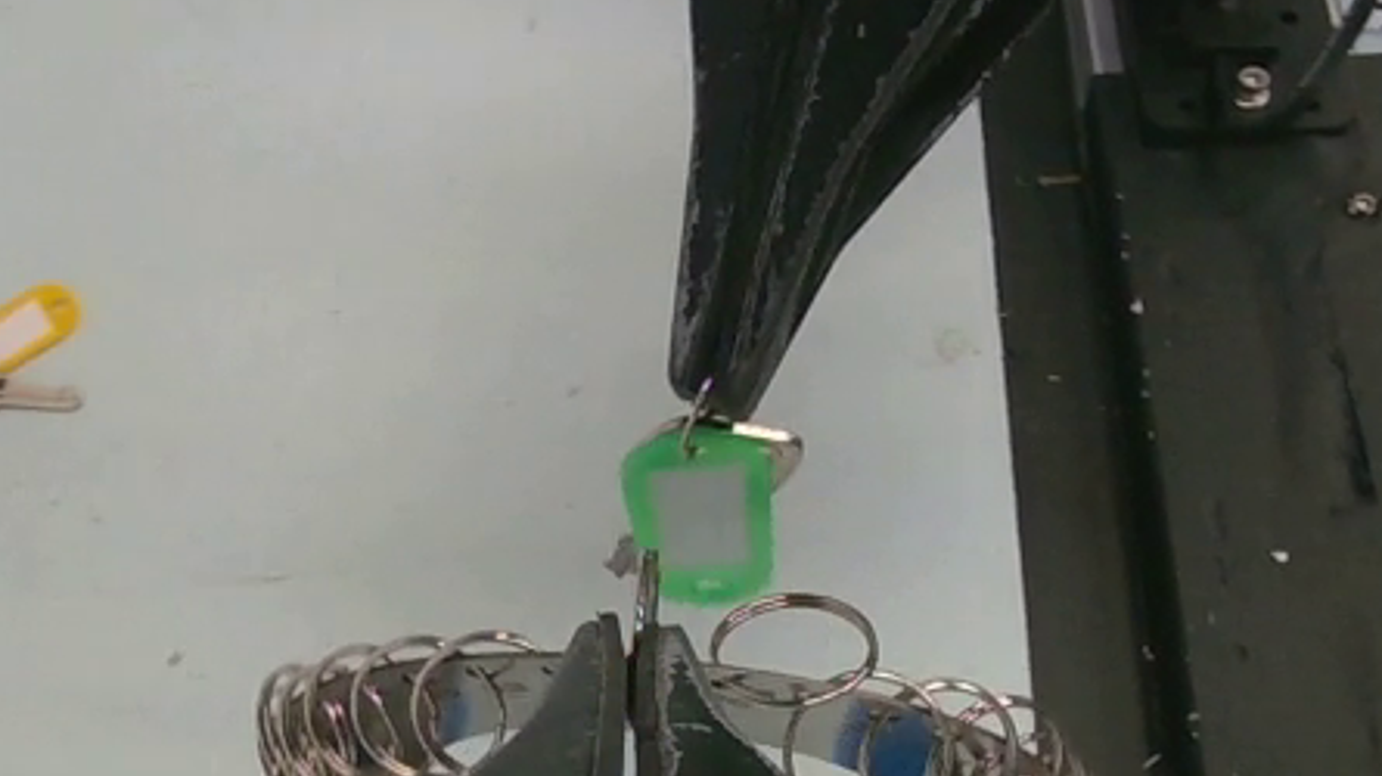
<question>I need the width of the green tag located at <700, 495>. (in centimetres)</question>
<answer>It's about 2.1 cm across.</answer>
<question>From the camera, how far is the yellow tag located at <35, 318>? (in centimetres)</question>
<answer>41.5 cm from the camera.</answer>
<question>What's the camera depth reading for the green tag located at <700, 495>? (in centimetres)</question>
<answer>I'd say 17.4 cm.</answer>
